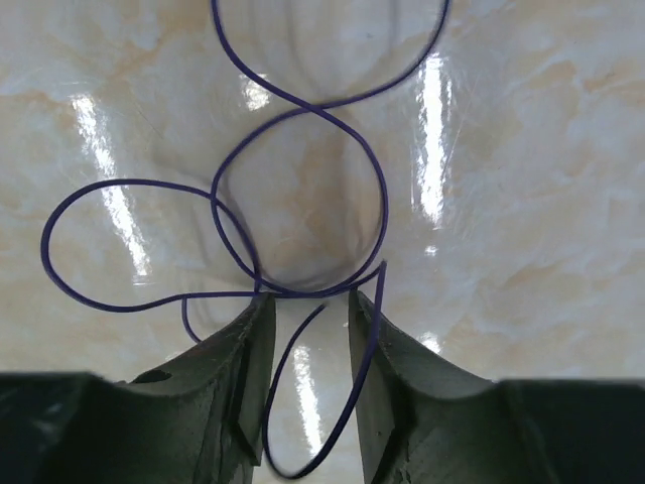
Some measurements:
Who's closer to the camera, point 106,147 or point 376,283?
Point 106,147
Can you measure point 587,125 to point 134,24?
14.2 centimetres
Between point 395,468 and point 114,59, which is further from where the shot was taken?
Point 114,59
